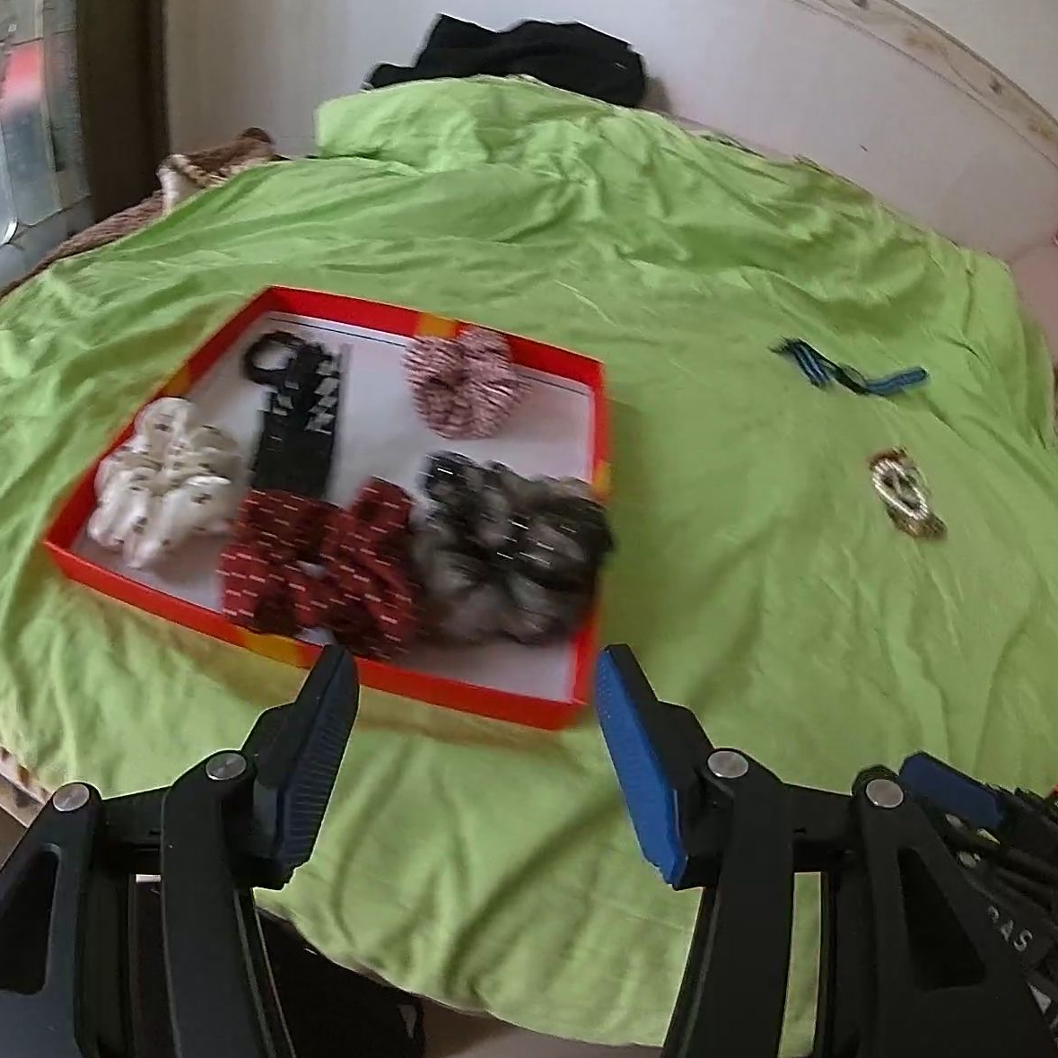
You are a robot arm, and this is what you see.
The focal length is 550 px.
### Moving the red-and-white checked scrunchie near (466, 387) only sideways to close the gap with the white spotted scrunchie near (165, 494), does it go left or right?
Left

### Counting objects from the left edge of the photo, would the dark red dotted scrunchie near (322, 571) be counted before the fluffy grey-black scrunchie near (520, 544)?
Yes

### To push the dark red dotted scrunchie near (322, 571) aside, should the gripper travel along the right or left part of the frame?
Left

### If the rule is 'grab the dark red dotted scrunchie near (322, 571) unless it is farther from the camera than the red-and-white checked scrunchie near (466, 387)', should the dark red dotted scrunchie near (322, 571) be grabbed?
Yes

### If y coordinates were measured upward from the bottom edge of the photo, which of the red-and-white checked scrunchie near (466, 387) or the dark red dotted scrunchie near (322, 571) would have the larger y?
The red-and-white checked scrunchie

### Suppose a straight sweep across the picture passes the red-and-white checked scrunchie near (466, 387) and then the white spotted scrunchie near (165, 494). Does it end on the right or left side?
Left

